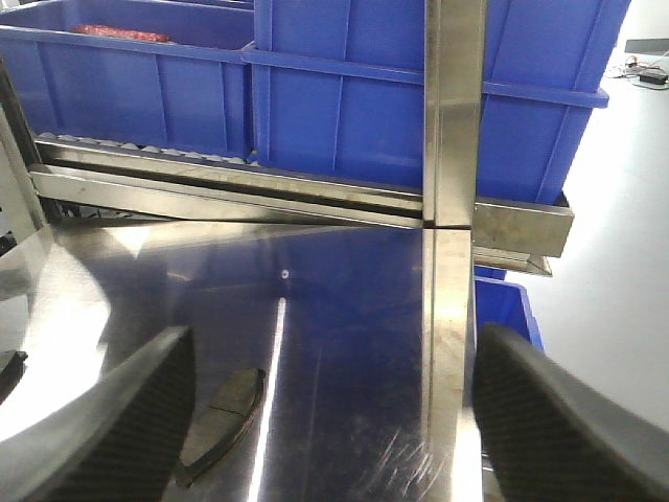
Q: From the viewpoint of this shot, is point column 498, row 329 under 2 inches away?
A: no
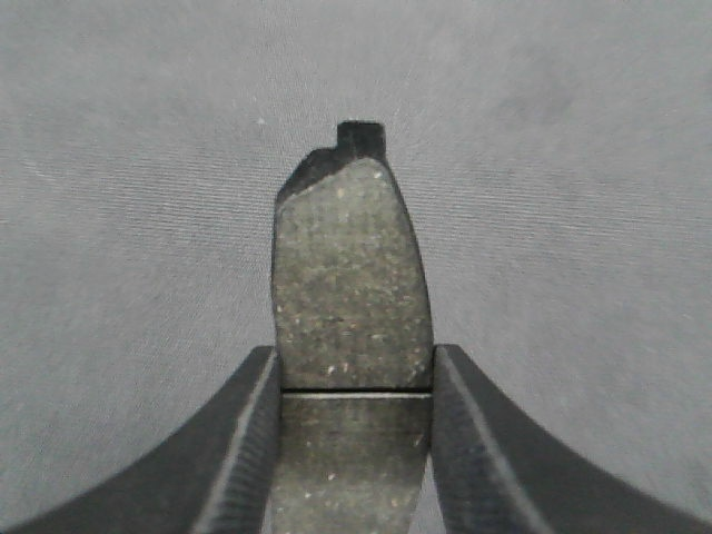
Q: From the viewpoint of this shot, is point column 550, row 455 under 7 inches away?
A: yes
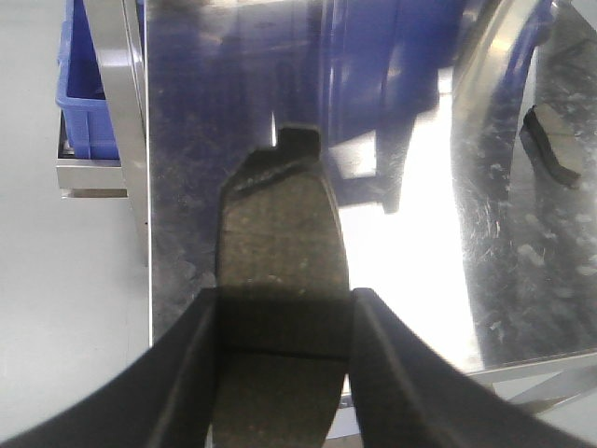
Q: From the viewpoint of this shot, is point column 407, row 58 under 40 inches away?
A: yes
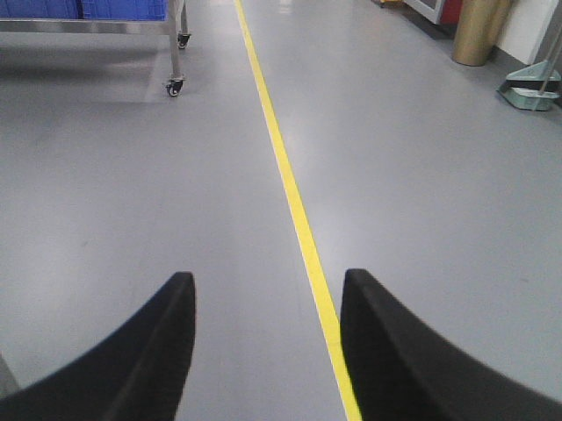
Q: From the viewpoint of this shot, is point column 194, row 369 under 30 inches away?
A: no
